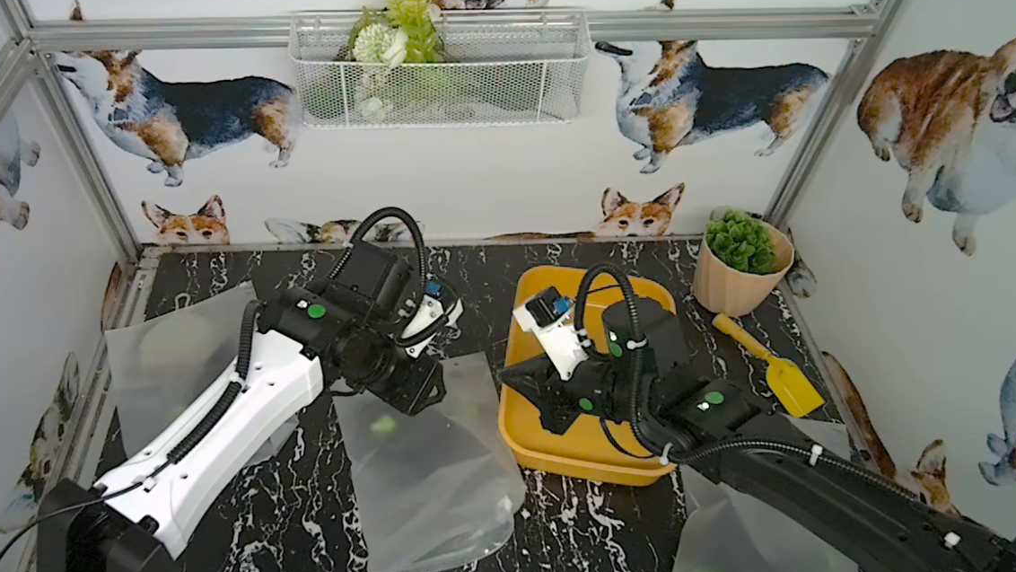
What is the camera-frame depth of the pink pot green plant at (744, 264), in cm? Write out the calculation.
True span ≈ 17.1 cm
Opposite edges: (729, 315), (758, 213)
Span in the image = √((758 - 729)² + (315 - 213)²) = 106 px
Focal length ≈ 670 px
Distance from the camera = focal length × true span / span in the image = 670 × 17.1 / 106 = 108.1 cm
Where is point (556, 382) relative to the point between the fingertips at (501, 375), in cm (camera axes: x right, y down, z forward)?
4.8, -0.3, -9.5
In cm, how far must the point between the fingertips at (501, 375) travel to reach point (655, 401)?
21.9
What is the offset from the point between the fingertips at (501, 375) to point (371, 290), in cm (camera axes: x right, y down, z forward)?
-14.1, -9.8, -17.4
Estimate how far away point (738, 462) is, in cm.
55.4
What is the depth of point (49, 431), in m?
1.009
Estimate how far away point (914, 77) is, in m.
0.922
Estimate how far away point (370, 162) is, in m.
1.146
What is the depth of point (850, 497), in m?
0.495
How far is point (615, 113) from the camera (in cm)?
109.4
